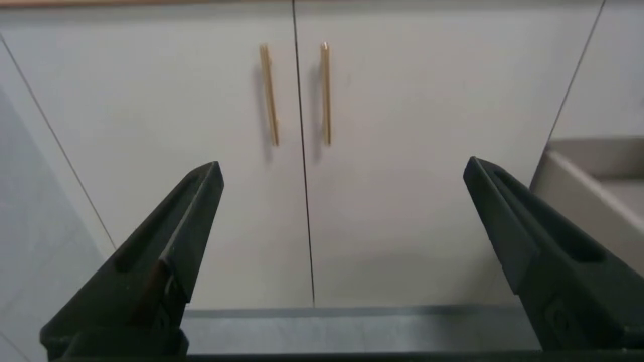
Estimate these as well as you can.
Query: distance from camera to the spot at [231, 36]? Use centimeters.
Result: Roughly 41.5 centimeters from the viewpoint.
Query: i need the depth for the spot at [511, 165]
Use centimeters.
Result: That's 53.0 centimeters.
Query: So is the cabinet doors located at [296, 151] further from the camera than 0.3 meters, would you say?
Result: Yep.
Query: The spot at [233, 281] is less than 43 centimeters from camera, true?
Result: Nope.
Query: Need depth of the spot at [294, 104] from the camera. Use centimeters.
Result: Roughly 46.6 centimeters.
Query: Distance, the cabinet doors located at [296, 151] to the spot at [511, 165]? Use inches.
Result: 13.7 inches or so.
